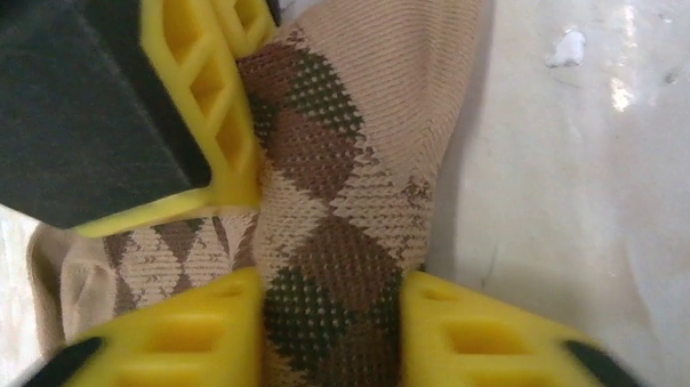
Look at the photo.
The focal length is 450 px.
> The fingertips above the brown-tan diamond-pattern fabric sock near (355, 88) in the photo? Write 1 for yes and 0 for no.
0.
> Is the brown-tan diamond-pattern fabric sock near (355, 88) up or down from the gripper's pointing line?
Up.
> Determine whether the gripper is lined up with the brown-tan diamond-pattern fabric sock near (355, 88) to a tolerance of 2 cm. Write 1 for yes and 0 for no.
0
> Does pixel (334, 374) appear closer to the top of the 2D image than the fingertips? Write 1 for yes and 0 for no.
0.
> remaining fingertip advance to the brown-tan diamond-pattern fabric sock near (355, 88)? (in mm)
About 12 mm.
